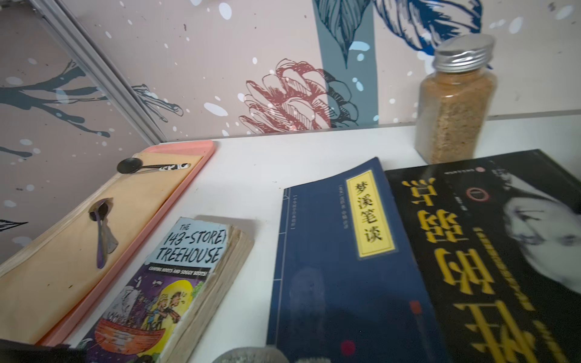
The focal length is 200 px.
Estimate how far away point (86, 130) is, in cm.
51.5
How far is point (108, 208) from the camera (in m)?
0.403
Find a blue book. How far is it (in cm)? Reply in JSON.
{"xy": [333, 275], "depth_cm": 18.5}
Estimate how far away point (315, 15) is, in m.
0.328
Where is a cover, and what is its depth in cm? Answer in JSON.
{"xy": [491, 212], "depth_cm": 18.6}
